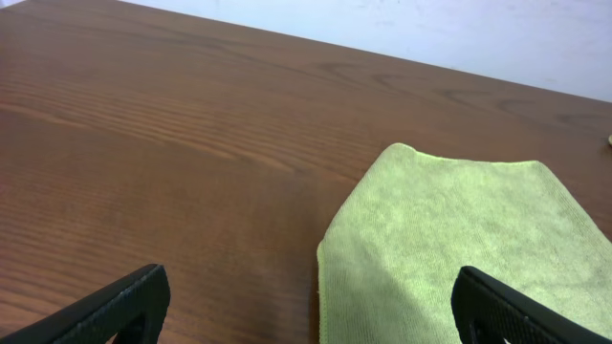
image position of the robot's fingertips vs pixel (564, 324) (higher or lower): higher
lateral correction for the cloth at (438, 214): right
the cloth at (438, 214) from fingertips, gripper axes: right: 13.0 cm; down: 10.0 cm; forward: 18.7 cm
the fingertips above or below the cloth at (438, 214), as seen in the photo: below
